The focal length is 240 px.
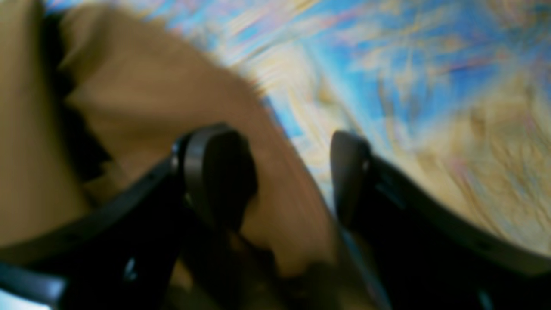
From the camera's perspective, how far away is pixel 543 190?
10.9 centimetres

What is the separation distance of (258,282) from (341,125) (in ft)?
0.279

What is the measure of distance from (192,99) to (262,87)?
0.124ft

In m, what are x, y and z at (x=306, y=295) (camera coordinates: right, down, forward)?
(0.014, 0.060, 0.100)

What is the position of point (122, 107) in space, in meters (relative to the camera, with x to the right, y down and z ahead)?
(-0.080, -0.025, 0.123)

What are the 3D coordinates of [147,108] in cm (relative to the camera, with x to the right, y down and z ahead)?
(-6.7, -2.5, 12.3)

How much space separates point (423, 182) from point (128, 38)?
17.6 cm

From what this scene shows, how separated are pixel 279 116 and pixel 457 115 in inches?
3.57

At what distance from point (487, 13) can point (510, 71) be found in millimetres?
35

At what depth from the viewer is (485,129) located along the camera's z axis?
11.7 cm

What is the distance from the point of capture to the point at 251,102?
0.403 ft

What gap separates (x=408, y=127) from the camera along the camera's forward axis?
0.394 feet

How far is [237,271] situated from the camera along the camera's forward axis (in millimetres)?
102

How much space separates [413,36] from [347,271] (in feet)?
0.411

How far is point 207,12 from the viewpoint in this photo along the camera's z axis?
14.3 centimetres

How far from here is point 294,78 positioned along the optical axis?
130 millimetres

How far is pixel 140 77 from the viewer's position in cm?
12.9

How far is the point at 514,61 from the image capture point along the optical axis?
121 mm
